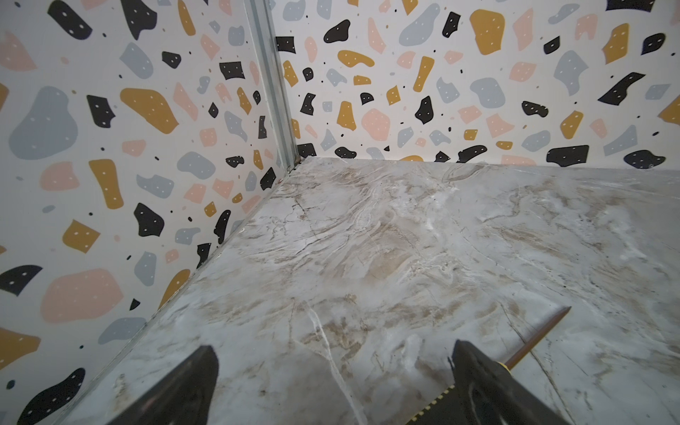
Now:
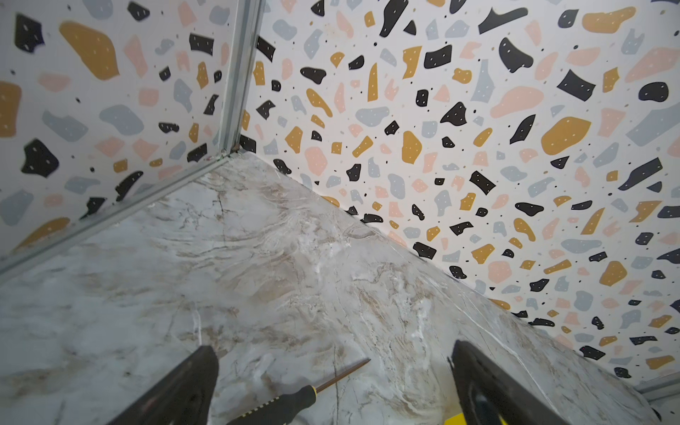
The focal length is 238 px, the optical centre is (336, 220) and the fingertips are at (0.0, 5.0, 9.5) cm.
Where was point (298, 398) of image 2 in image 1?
[482, 382]
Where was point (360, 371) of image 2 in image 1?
[563, 327]
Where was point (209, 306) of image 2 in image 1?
[323, 300]
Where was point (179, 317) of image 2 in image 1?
[296, 320]
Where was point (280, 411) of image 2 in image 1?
[464, 403]
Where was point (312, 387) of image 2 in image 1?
[498, 363]
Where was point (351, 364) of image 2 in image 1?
[540, 321]
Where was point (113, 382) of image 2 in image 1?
[252, 404]
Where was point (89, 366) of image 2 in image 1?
[225, 391]
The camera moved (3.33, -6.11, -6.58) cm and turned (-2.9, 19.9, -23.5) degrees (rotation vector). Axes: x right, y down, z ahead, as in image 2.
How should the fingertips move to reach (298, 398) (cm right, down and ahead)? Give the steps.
In image 1: (482, 382)
Lens distortion: small, but non-square pixels can throw off triangulation
Depth by eye ≈ 25.1 cm
Right of the camera ≈ -3.9 cm
Down from the camera ≈ 17.5 cm
Offset = (right, down, depth) - fingertips = (-3.9, 17.5, 25.1) - (0.0, 5.0, 9.5) = (-3.9, 12.5, 15.6) cm
Between the fingers? no
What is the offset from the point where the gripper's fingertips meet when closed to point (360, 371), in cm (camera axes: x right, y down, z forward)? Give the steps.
In image 1: (563, 327)
Lens distortion: small
Corrected for the turn = (563, 327) rotated by (2.9, -19.9, 23.5) degrees = (397, 345)
Shift in x = 397 - 360 = 37 px
Pixels from centre = 397 - 336 = 61 px
Depth = (focal length × move right - pixels from centre × move ahead) / shift = (238 × 3.33 - 61 × (-6.58)) / 37 = (792.54 - (-401.38)) / 37 = 1193.92 / 37 = 32.3 cm
Right of the camera ≈ 3.3 cm
Down from the camera ≈ 19.2 cm
Offset = (right, down, depth) - fingertips = (3.3, 19.2, 32.3) - (0.0, 5.0, 9.5) = (3.3, 14.2, 22.8) cm
Between the fingers? no
